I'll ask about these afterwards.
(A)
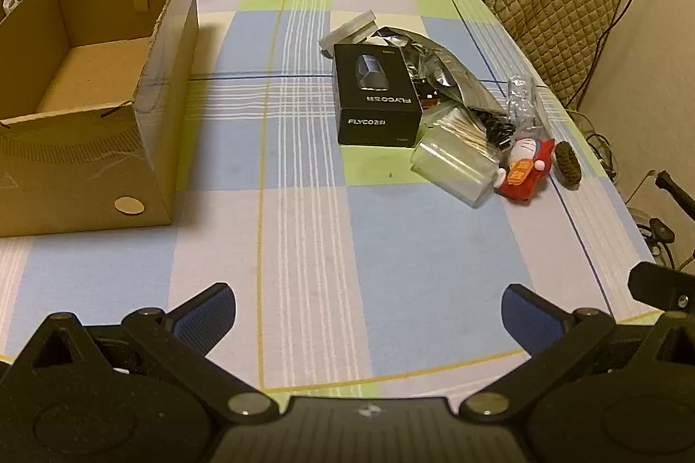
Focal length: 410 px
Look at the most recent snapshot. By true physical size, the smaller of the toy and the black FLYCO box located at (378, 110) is the toy.
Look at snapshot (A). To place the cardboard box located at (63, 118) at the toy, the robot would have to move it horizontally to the right in the image.
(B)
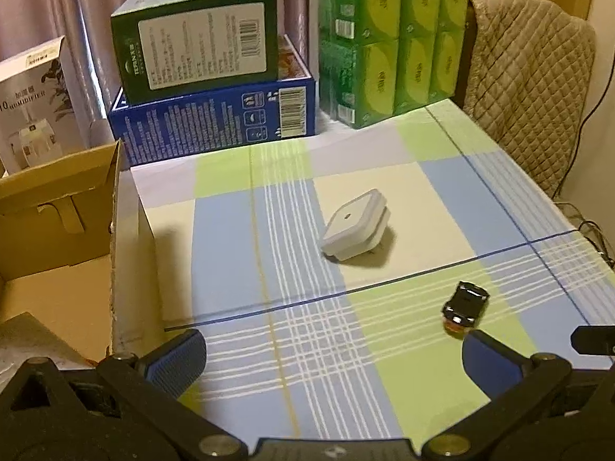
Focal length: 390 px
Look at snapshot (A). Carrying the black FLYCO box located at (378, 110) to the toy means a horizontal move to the right in the frame.
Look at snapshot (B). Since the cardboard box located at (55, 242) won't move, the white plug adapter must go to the left in the image to meet it.
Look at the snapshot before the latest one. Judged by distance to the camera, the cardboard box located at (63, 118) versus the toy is closer.
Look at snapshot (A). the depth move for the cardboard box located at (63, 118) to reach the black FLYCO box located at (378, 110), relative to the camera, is farther
